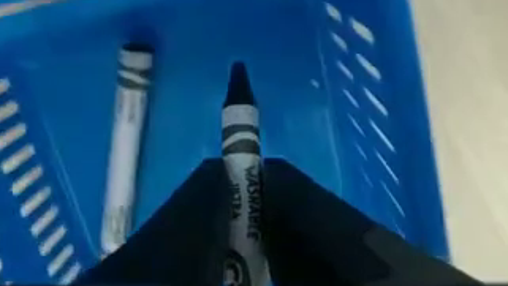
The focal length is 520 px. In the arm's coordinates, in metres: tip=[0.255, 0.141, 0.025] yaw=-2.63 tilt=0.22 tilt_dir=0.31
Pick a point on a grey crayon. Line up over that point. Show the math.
Grey crayon: pixel (239, 143)
Going straight down, the gripper lands at: (263, 114)
Offset right in the image: about -0.002 m
Offset up in the image: about 0.009 m (measured in the arm's xy plane; from this camera angle, the point appears below the landing spot)
Image right, in the arm's axes = (cos(yaw), sin(yaw)) = (cos(-2.63), sin(-2.63)) = (-0.872, -0.490)
Image up, in the arm's axes = (-sin(yaw), cos(yaw)) = (0.490, -0.872)
Move = offset right * image right + offset up * image up = -0.002 * (-0.872, -0.490) + 0.009 * (0.490, -0.872) = (0.006, -0.007) m
Target = tip + move = (0.255, 0.141) + (0.006, -0.007) = (0.261, 0.134) m
Length of the move = sqrt(0.006^2 + (-0.007)^2) = 0.009 m
Lined up to begin with (within 0.02 m)? 0.009 < 0.02, so yes
